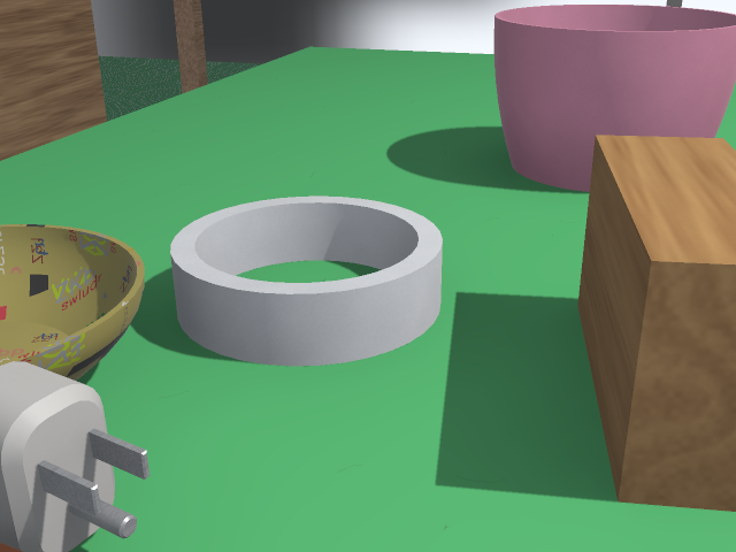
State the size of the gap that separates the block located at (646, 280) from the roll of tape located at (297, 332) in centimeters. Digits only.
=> 4.7
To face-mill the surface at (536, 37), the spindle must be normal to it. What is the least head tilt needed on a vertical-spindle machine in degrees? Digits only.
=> 89
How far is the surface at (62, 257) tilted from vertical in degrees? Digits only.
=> 29
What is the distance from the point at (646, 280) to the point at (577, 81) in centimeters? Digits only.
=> 22.7
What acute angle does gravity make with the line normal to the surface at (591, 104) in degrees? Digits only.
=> 82
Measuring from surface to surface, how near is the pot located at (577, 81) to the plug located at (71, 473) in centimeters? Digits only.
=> 27.6
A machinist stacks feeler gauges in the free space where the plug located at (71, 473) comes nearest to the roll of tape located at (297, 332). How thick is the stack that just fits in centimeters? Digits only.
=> 7.0
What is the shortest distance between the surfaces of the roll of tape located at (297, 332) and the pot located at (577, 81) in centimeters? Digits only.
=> 11.9
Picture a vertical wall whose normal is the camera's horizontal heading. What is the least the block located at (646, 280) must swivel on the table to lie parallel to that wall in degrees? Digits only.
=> 82
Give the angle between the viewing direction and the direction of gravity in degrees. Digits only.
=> 66
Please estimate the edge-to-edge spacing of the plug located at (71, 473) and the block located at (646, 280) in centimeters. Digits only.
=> 10.3
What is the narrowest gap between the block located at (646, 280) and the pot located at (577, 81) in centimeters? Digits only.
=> 11.8
